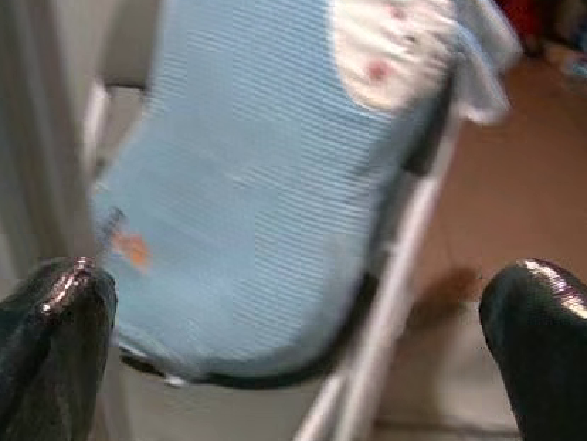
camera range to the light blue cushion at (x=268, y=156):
20.8 inches
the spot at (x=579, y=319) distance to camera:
3.1 inches
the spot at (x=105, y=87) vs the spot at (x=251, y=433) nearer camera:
The spot at (x=251, y=433)
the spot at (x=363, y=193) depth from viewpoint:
20.6 inches
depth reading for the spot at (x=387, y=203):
21.8 inches
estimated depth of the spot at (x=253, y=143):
20.9 inches
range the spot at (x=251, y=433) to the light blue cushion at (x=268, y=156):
9.9 inches
